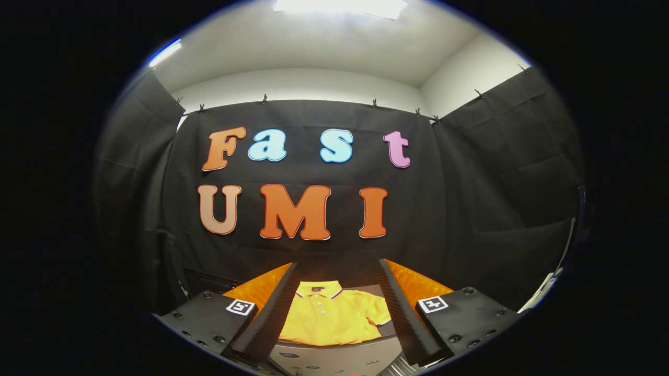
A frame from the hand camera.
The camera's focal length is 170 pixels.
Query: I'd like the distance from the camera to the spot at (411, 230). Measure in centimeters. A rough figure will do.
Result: around 89 centimetres
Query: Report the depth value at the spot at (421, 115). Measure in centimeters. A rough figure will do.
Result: around 100 centimetres
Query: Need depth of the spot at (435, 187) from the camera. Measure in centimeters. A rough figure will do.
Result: around 92 centimetres
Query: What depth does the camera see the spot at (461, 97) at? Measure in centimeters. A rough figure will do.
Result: around 98 centimetres
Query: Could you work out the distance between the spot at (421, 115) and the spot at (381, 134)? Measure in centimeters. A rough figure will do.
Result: around 41 centimetres
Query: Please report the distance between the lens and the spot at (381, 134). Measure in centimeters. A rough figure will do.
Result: around 98 centimetres
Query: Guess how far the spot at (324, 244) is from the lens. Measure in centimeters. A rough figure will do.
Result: around 85 centimetres
